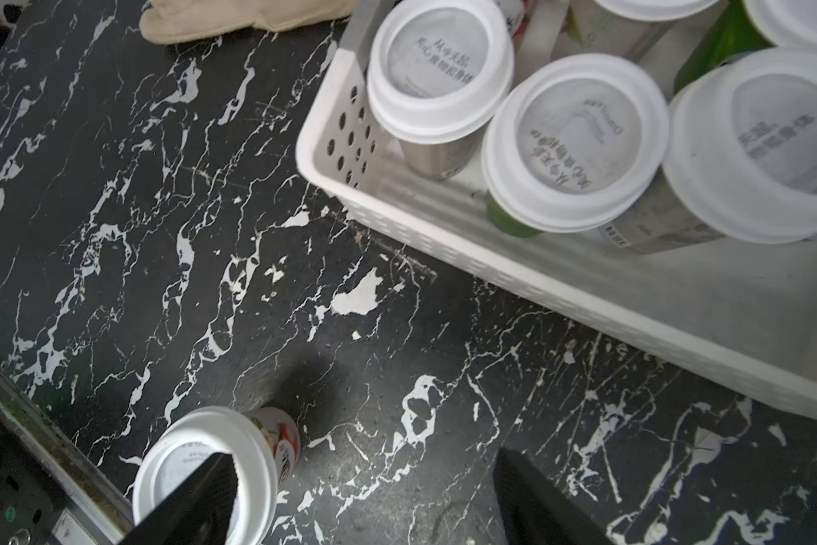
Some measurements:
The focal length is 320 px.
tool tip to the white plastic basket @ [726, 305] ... 0.229 metres.
